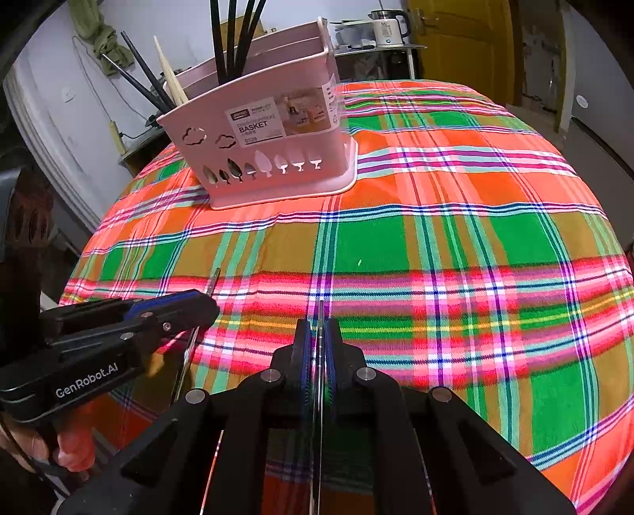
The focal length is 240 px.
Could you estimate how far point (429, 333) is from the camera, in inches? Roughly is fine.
4 inches
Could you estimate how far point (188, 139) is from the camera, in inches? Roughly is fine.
6 inches
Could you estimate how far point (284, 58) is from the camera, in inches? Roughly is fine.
5 inches
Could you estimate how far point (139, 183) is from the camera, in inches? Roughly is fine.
14 inches
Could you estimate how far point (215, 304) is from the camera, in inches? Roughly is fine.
6 inches
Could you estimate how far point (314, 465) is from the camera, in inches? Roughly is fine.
3 inches
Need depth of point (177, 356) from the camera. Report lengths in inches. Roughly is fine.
5 inches
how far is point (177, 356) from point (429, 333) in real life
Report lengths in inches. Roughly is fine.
6 inches
